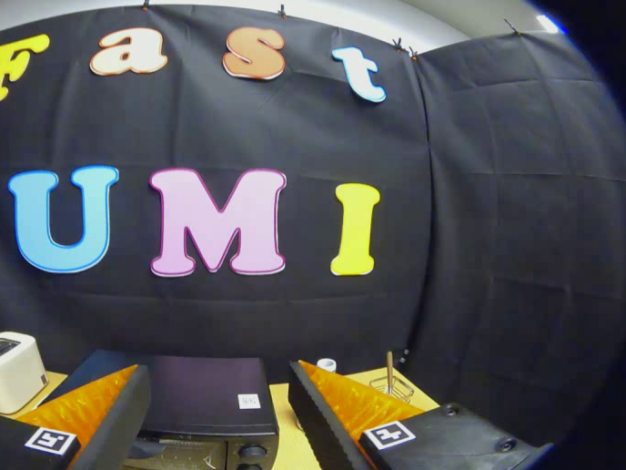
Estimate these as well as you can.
Input: Between the white pop-up toaster near column 4, row 372 and the surface at column 190, row 267, which is further from where the shot was taken?
Output: the surface at column 190, row 267
Input: How far apart are the surface at column 190, row 267 and the surface at column 136, row 104 in real space, point to point in cm?
Output: around 57.3 cm
Input: From this vantage point, how far off is the surface at column 433, row 208 in cm?
Output: around 118.6 cm
